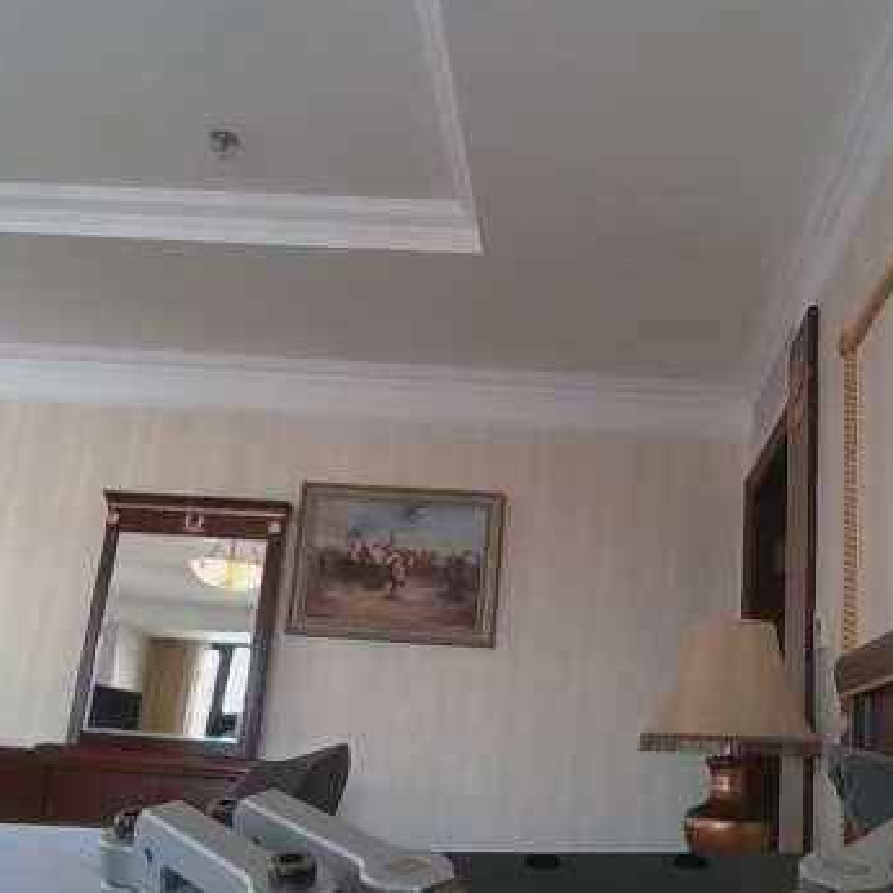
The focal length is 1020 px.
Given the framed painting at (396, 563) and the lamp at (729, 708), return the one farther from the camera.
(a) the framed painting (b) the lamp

(a) the framed painting

